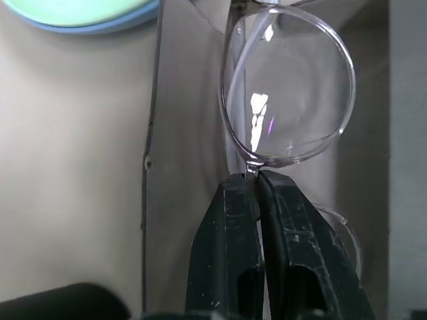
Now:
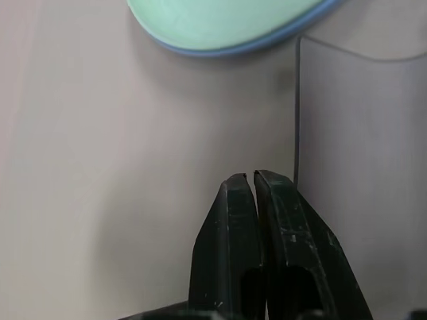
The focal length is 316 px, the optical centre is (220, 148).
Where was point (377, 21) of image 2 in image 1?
hidden
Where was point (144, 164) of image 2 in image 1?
[16, 154]
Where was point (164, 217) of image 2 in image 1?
[37, 207]
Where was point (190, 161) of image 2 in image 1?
[64, 148]
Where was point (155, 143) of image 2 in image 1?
[28, 130]
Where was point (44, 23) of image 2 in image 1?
out of view
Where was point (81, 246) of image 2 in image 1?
out of view
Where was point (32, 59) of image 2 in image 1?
out of view
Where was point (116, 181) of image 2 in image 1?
out of view
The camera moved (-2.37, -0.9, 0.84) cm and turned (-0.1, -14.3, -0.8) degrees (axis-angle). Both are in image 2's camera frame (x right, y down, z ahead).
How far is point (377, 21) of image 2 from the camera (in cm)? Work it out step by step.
In image 1: hidden, so can't triangulate
Depth ≈ 13.2 cm
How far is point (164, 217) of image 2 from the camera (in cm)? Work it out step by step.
In image 1: (37, 207)
Lens distortion: small
Corrected for the turn = (37, 207) rotated by (0.1, 14.3, 0.8) degrees = (130, 199)
Disparity in x = 130 - 164 = -34 px
Pixels from centre = 130 - 220 = -90 px
Depth = (focal length · move right - pixels from centre · move ahead) / disparity = (316 · (-2.37) - (-90) · 0.84) / (-34) = (-748.92 - (-75.6)) / (-34) = -673.32 / (-34) = 19.8 cm
